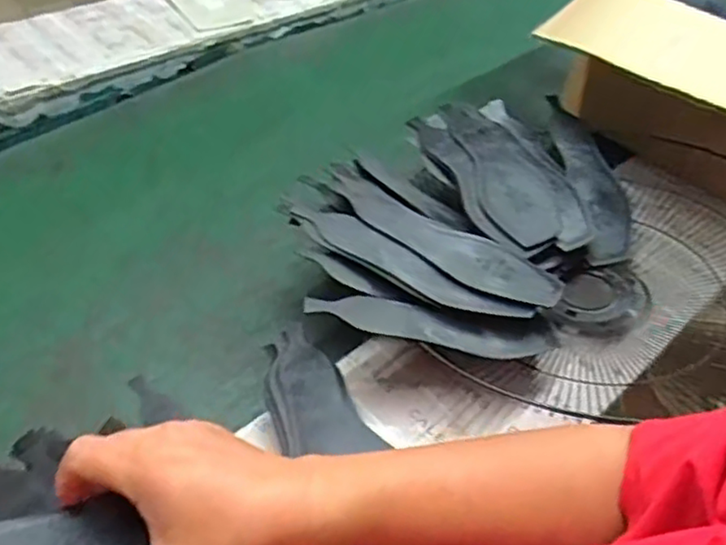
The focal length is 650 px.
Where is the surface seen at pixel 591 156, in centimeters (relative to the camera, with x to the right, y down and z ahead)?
(27.3, -13.9, 77.8)

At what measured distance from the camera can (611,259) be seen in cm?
69.6

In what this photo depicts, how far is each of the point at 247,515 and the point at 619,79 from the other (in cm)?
59.5

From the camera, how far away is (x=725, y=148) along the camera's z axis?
71.4 centimetres

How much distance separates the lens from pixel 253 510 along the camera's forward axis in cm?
32.0

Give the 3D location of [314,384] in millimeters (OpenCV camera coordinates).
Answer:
(-39, 90, 526)

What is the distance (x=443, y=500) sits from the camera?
34.7 cm

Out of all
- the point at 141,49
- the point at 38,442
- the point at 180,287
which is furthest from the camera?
the point at 141,49

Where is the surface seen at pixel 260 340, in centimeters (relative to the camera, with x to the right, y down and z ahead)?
(-10.2, 6.8, 64.9)

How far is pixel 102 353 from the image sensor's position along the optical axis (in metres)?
0.635

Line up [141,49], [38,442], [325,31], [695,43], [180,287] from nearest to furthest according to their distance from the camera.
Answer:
[38,442]
[180,287]
[695,43]
[141,49]
[325,31]

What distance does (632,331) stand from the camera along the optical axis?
0.645m

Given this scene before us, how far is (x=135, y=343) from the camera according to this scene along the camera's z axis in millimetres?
645

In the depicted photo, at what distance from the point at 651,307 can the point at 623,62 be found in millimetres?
418

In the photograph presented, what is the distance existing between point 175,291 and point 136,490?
399 mm

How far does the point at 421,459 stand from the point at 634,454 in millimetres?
117

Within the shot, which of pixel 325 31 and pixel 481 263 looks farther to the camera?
pixel 325 31

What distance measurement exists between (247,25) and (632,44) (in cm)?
59.0

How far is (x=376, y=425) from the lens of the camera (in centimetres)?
56.9

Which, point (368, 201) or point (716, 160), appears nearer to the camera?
point (368, 201)

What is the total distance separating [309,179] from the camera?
2.232 ft

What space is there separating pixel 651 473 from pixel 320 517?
6.85 inches
